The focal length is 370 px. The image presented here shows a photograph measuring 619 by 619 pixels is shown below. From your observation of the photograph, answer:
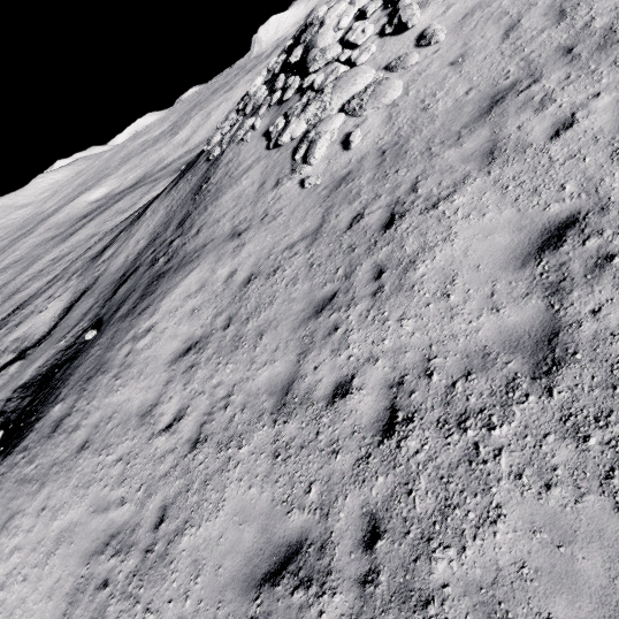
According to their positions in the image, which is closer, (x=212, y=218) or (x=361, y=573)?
(x=361, y=573)

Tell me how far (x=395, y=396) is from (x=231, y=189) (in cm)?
1181

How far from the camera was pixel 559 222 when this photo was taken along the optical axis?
529cm

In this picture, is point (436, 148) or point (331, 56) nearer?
point (436, 148)

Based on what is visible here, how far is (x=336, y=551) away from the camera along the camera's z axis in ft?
15.4

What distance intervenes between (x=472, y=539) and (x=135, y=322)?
11.4 meters

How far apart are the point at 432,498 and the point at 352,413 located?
161 cm

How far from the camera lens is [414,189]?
25.1 ft

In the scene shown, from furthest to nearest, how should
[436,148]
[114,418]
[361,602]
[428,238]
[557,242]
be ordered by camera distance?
[114,418]
[436,148]
[428,238]
[557,242]
[361,602]

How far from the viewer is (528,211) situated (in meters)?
5.69

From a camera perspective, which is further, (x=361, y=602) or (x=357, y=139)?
(x=357, y=139)

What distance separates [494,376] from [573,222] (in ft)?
8.45

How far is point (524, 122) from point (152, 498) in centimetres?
997

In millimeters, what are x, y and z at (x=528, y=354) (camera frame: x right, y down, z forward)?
(2750, 553, 4627)

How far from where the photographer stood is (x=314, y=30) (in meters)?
15.0

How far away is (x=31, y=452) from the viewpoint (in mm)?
10720

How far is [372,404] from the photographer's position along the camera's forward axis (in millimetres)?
5548

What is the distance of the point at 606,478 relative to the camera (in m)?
3.60

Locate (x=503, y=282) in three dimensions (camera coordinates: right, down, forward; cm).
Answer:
(284, -41, 534)

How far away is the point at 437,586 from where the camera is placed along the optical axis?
3931 mm

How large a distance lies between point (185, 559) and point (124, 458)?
3270 millimetres

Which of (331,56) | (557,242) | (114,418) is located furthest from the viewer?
(331,56)

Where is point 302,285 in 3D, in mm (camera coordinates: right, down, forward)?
(-161, -556, 8234)
